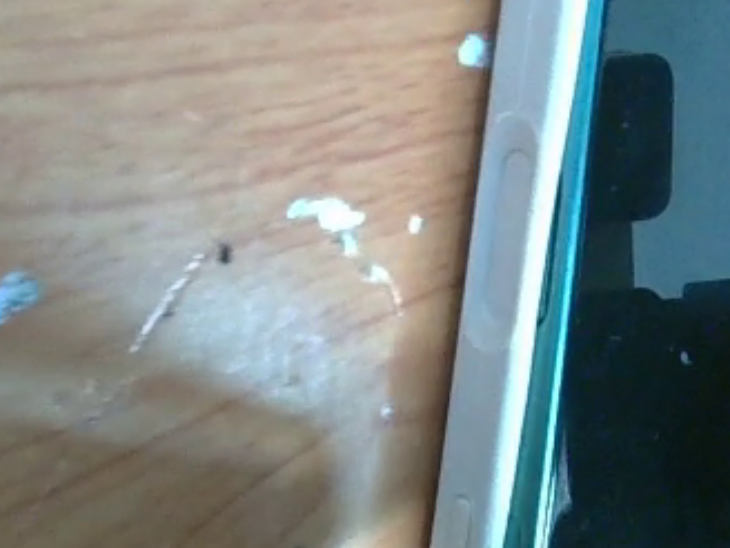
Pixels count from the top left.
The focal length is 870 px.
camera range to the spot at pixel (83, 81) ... 7 centimetres
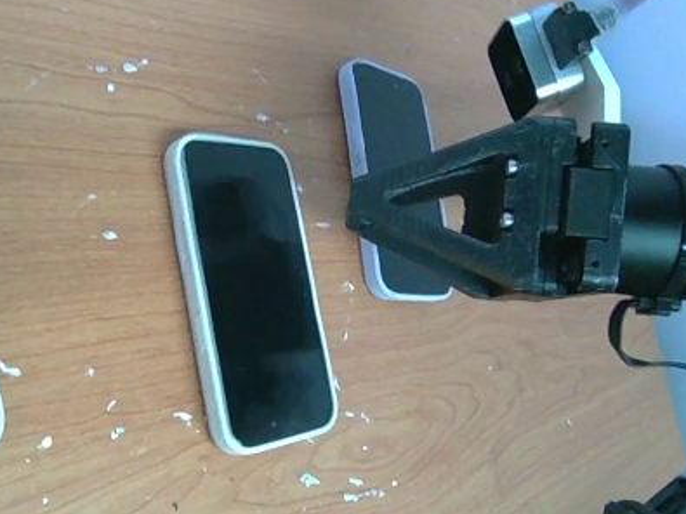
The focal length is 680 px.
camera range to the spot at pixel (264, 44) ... 39 centimetres
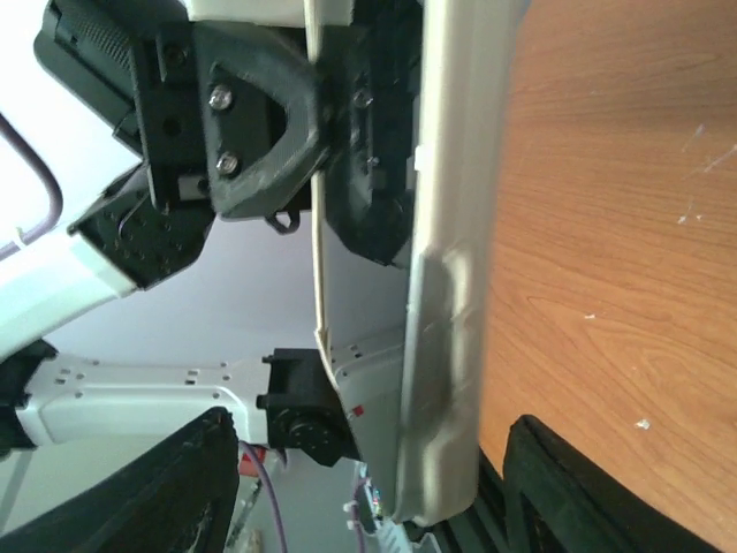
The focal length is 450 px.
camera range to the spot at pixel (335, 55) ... 10 centimetres
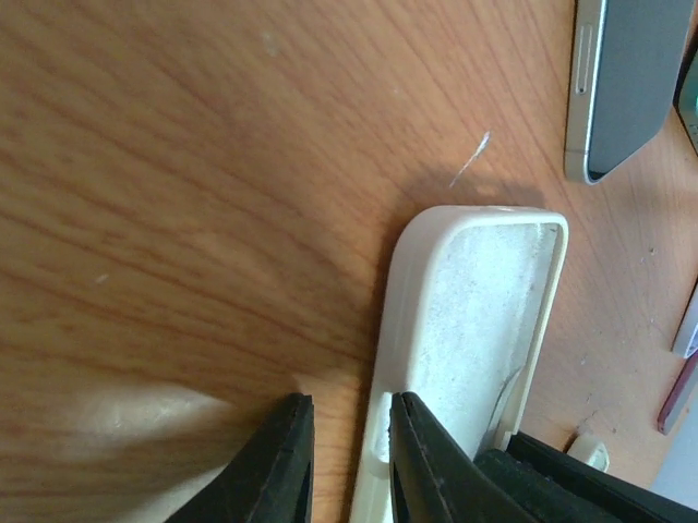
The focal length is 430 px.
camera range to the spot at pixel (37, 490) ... 6 centimetres
